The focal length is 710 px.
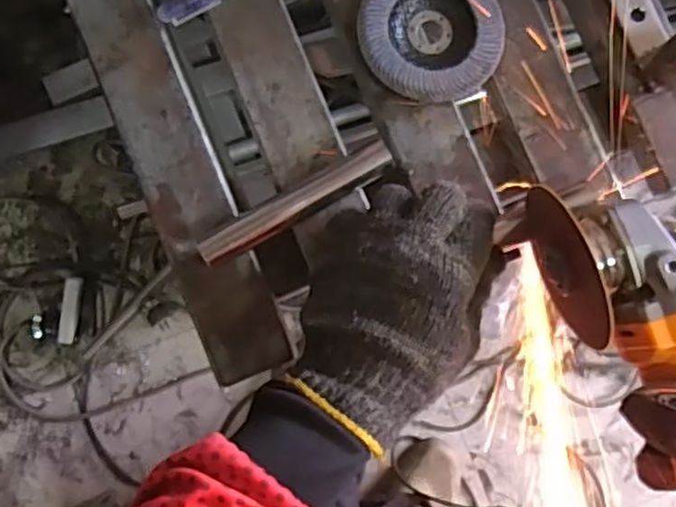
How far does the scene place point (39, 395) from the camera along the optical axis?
1.208m

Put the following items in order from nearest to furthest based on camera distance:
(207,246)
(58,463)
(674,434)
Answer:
(674,434), (207,246), (58,463)

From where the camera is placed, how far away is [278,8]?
443 mm

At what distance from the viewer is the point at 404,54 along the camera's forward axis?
437 millimetres

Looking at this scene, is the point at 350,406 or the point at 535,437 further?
the point at 535,437

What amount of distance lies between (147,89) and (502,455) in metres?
1.002

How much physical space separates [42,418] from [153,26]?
3.077 ft

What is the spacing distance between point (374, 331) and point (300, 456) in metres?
0.070

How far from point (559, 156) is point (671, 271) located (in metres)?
0.104

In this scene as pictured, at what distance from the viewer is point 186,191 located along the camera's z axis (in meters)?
0.436

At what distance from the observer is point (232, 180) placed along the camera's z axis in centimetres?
46.3

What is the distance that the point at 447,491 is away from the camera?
119.9 cm

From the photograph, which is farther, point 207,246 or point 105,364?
point 105,364

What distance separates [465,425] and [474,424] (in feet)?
0.052

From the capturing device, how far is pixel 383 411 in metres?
0.367

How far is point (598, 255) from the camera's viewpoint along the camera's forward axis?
381 mm

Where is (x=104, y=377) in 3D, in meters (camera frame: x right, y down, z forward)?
(-0.387, 0.204, 1.213)

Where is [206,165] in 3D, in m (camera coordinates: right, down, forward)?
(-0.080, -0.054, 0.437)

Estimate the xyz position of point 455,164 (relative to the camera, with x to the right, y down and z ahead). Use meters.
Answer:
(0.073, -0.055, 0.439)

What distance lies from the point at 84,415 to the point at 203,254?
900 millimetres

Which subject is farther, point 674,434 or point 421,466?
point 421,466

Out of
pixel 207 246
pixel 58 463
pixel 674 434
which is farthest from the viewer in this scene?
pixel 58 463

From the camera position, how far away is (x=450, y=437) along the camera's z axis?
123.9cm
